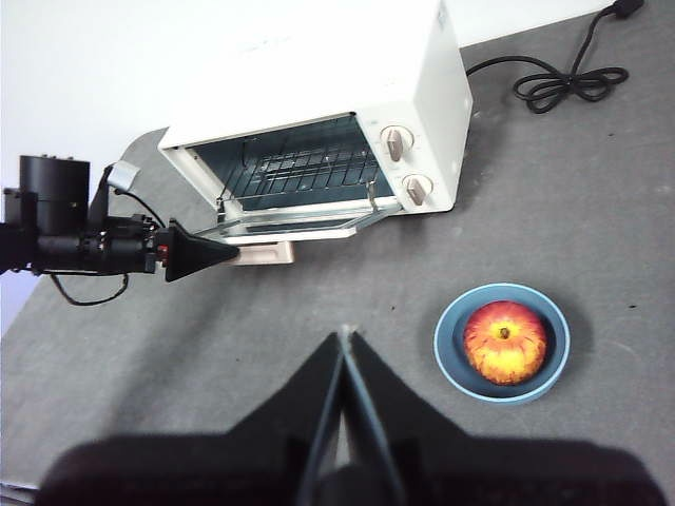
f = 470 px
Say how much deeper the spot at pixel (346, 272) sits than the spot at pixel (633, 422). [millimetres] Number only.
229
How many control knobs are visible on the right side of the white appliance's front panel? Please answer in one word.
Two
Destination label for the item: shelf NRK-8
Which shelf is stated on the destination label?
Shelf NRK-8
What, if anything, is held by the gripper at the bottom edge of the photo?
Nothing
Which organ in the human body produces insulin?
The pancreas
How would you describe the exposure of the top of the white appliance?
The top of the white appliance is overexposed and appears washed out.
